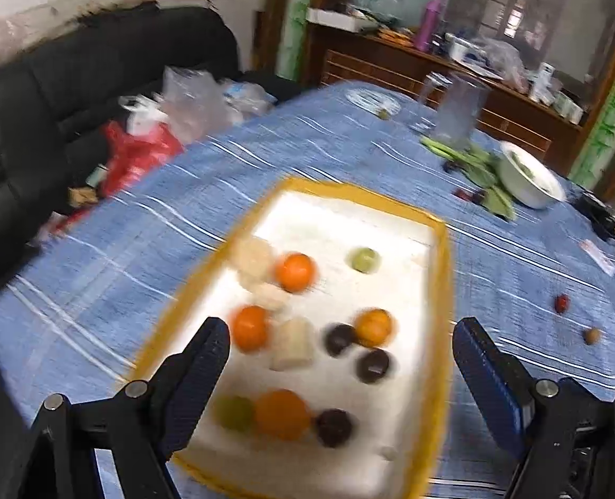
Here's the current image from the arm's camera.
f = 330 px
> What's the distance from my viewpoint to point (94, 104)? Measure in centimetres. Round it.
74 centimetres
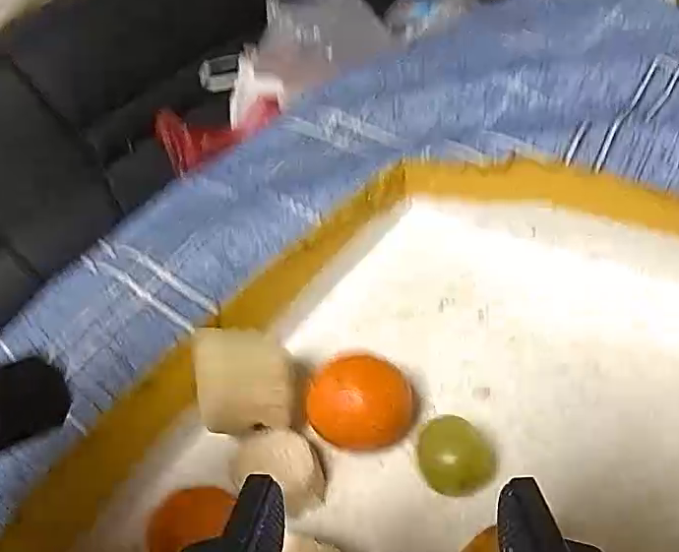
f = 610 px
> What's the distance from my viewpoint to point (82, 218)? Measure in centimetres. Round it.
89 centimetres
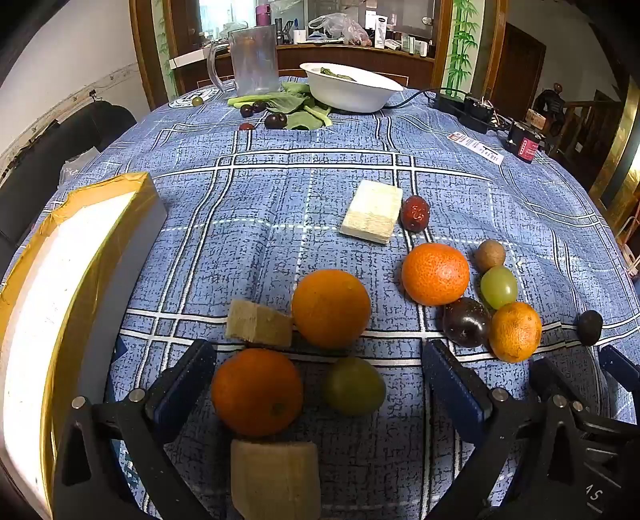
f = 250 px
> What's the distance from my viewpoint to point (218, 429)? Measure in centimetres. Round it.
9 centimetres
